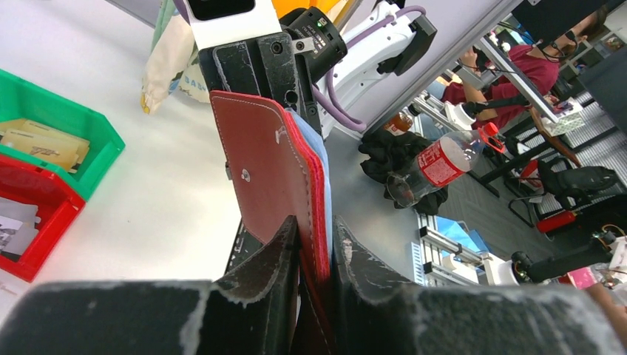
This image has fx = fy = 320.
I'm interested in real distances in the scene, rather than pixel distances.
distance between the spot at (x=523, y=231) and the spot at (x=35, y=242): 426 cm
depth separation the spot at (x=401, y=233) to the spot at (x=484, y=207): 251 cm
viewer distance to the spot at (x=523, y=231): 365 cm
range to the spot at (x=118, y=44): 67 cm
